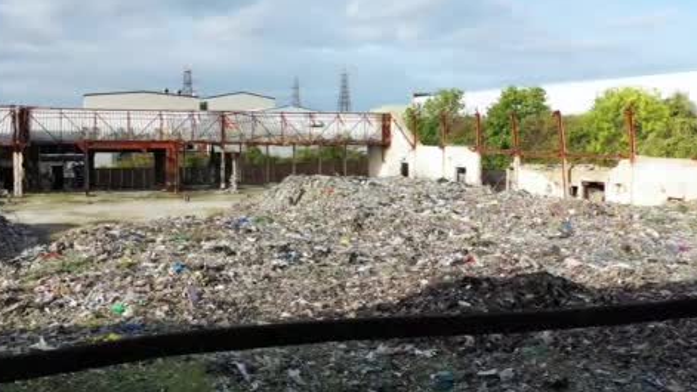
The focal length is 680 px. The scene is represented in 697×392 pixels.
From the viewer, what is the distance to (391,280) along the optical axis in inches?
314

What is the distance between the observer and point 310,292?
24.9 feet

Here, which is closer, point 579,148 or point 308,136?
point 579,148

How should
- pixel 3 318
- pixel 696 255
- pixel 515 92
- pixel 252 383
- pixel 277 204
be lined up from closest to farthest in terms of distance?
pixel 252 383, pixel 3 318, pixel 696 255, pixel 277 204, pixel 515 92

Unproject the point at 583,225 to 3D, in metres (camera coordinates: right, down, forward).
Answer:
(4.44, 0.56, 13.04)

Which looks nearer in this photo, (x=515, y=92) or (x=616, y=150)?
(x=616, y=150)

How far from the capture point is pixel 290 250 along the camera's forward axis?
9.89 metres

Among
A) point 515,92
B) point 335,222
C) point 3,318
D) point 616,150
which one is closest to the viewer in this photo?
point 3,318

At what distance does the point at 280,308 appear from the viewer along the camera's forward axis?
7.08 m

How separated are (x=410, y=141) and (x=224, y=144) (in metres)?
7.90

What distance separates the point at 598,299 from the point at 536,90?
24.3 m

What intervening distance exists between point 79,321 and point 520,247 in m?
6.64

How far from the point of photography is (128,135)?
27.9m

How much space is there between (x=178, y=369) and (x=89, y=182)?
26162 millimetres

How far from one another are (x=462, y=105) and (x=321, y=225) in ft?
80.4

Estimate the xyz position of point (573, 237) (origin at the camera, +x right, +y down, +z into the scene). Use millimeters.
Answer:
(3841, 705, 11797)

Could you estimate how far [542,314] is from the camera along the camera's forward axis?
1.60 metres

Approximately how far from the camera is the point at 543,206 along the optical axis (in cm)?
1504

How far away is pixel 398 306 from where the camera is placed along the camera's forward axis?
682 centimetres

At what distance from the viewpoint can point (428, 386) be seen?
15.8 feet

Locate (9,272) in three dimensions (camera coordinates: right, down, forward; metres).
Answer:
(-4.65, 1.06, 9.33)

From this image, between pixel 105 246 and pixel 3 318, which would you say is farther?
pixel 105 246

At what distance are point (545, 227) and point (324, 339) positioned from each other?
12.2 meters
